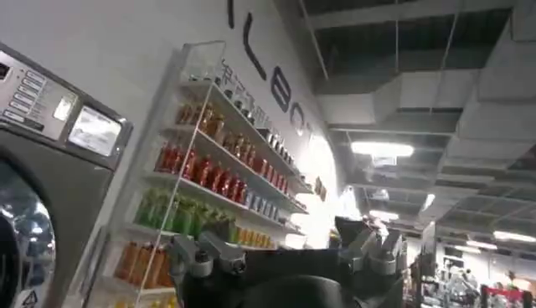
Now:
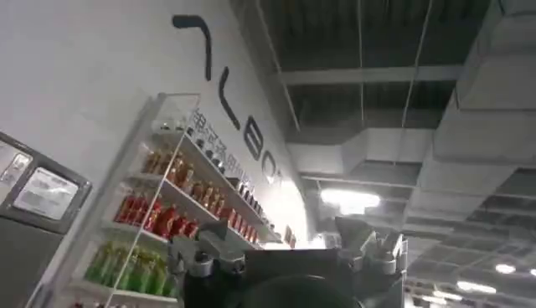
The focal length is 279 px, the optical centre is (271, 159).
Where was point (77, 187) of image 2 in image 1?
[120, 127]
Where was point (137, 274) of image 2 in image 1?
[180, 218]
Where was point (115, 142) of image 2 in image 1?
[147, 96]
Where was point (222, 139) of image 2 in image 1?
[249, 91]
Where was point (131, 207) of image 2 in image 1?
[168, 158]
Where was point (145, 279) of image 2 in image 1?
[187, 223]
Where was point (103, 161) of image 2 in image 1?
[138, 114]
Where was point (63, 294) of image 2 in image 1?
[119, 234]
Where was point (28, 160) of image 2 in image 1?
[74, 98]
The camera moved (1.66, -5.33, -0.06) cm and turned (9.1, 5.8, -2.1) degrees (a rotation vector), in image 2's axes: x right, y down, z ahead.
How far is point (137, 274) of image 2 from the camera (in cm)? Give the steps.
In image 1: (180, 218)
Lens distortion: small
Corrected for the turn = (180, 218) rotated by (-9.1, -5.8, 2.1) degrees = (139, 266)
Shift in y = 266 − 274 = -8 px, too small to triangulate
Depth ≈ 158.7 cm
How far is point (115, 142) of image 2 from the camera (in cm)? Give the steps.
In image 1: (147, 96)
Lens distortion: small
Corrected for the turn = (147, 96) rotated by (-9.1, -5.8, 2.1) degrees = (117, 134)
Shift in y = 134 − 142 = -8 px, too small to triangulate
Depth ≈ 169.1 cm
